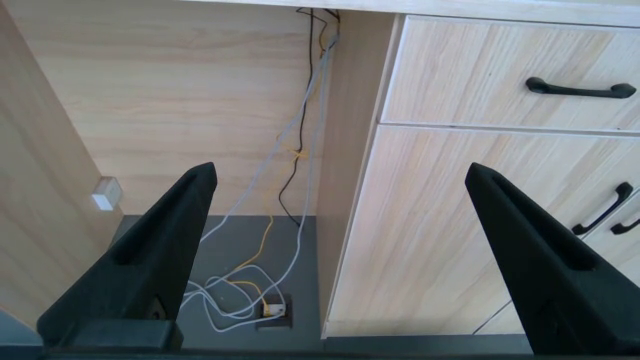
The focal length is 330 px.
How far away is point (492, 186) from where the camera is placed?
118mm

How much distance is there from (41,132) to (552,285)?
1113 mm

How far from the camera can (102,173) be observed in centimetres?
112.8

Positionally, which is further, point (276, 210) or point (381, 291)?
point (276, 210)

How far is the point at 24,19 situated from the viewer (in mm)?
781

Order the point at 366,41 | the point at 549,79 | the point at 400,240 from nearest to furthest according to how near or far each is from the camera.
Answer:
the point at 549,79
the point at 366,41
the point at 400,240

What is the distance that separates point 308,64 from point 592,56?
62.4cm

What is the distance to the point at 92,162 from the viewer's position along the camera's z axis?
3.487 ft

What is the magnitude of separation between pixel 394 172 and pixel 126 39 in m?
0.748

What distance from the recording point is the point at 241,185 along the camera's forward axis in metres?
1.186

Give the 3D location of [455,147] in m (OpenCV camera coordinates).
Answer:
(0.179, -0.062, 0.451)

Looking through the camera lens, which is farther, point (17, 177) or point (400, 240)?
point (17, 177)

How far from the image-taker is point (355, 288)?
0.746 m

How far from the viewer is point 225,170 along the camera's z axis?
1.132m

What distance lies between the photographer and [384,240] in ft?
2.000

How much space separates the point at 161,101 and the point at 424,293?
848 mm

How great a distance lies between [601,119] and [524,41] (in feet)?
0.558

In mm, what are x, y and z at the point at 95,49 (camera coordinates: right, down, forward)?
(-556, -358, 832)

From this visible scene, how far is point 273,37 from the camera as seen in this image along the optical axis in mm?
816

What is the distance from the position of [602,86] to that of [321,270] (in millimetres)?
807

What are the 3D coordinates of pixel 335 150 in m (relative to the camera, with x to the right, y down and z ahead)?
(0.032, -0.094, 0.741)

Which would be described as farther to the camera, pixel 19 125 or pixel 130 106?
pixel 130 106

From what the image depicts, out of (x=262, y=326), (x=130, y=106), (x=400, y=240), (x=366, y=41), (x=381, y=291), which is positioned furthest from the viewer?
(x=262, y=326)
